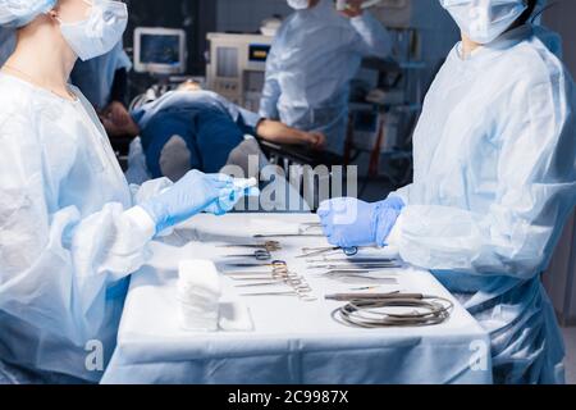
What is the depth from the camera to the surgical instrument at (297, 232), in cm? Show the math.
Opposite edges: (252, 235), (323, 234)
True size across the line of sight ~ 16.9 cm
Size in the image = sqrt((323 - 252)**2 + (235 - 234)**2) = 71 px
Focal length ~ 1360 px
Depth = focal length * true size / size in the image = 1360 * 16.9 / 71 = 323.7 cm
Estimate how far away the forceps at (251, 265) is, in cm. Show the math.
Opposite edges: (227, 264), (287, 264)
True size across the line of sight ~ 13.0 cm
Size in the image = 287 - 227 = 60 px
Depth = focal length * true size / size in the image = 1360 * 13.0 / 60 = 294.7 cm
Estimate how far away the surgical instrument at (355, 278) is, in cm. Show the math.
Opposite edges: (325, 276), (396, 279)
True size across the line of sight ~ 15.3 cm
Size in the image = sqrt((396 - 325)**2 + (279 - 276)**2) = 71 px
Depth = focal length * true size / size in the image = 1360 * 15.3 / 71 = 293.1 cm
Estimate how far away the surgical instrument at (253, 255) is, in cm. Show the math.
Opposite edges: (223, 255), (271, 254)
True size across the line of sight ~ 10.8 cm
Size in the image = sqrt((271 - 223)**2 + (255 - 254)**2) = 48 px
Depth = focal length * true size / size in the image = 1360 * 10.8 / 48 = 306.0 cm
